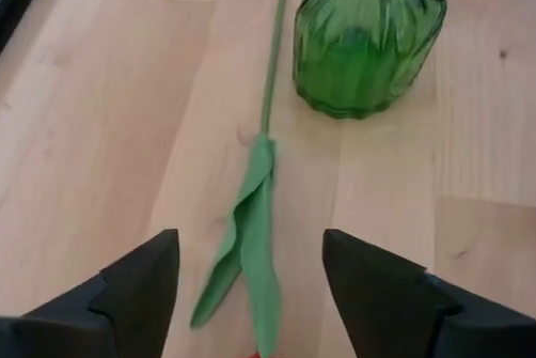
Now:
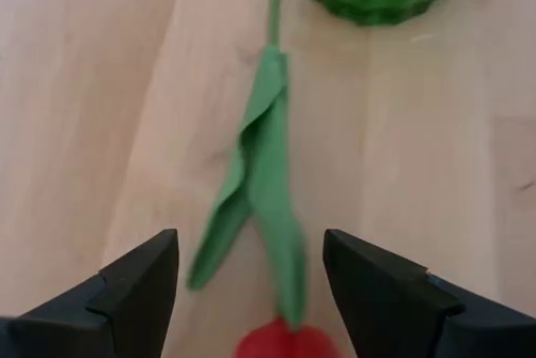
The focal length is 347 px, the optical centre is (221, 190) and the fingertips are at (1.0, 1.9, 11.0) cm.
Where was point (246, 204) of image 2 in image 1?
[238, 263]
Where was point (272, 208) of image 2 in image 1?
[258, 268]
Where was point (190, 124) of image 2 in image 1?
[199, 194]
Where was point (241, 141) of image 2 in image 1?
[235, 210]
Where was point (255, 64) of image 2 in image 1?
[250, 148]
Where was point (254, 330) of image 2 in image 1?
out of view
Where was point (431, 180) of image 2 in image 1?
[387, 246]
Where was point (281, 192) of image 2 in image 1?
[265, 255]
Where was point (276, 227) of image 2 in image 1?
[259, 281]
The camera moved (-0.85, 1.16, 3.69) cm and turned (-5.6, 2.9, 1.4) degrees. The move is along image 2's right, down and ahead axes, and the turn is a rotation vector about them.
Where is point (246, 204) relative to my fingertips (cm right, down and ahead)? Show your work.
Match in image 1: (238, 263)
Lens distortion: small
Without the rotation = (238, 263) rotated by (5.6, -2.9, -1.4) degrees = (222, 228)
Shift in x = 222 - 246 = -24 px
Pixels from centre = 222 - 221 = 1 px
Depth = (focal length × move right - pixels from centre × move ahead) / shift = (347 × (-0.85) - 1 × 3.69) / (-24) = (-294.95 - 3.69) / (-24) = -298.64 / (-24) = 12.4 cm
Right of the camera = (x - centre x) × depth / focal length = (246 - 221) × 12.4 / 347 = 0.9 cm
Down from the camera = (y - centre y) × depth / focal length = (204 - 190) × 12.4 / 347 = 0.5 cm
From the fingertips = (right, down, depth) - fingertips = (0.9, 0.5, 12.4) - (1.0, 1.9, 11.0) = (-0.1, -1.4, 1.4) cm
If I closed now, would that point be between the fingertips? no
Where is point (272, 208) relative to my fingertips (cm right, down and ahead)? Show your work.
Match in image 1: (258, 268)
Lens distortion: small
Without the rotation = (258, 268) rotated by (5.6, -2.9, -1.4) degrees = (241, 232)
Shift in x = 241 - 272 = -31 px
Pixels from centre = 241 - 221 = 20 px
Depth = (focal length × move right - pixels from centre × move ahead) / shift = (347 × (-0.85) - 20 × 3.69) / (-31) = (-294.95 - 73.8) / (-31) = -368.75 / (-31) = 11.9 cm
Right of the camera = (x - centre x) × depth / focal length = (272 - 221) × 11.9 / 347 = 1.7 cm
Down from the camera = (y - centre y) × depth / focal length = (208 - 190) × 11.9 / 347 = 0.6 cm
From the fingertips = (right, down, depth) - fingertips = (1.7, 0.6, 11.9) - (1.0, 1.9, 11.0) = (0.7, -1.3, 0.9) cm
If I closed now, would that point be between the fingertips? maybe
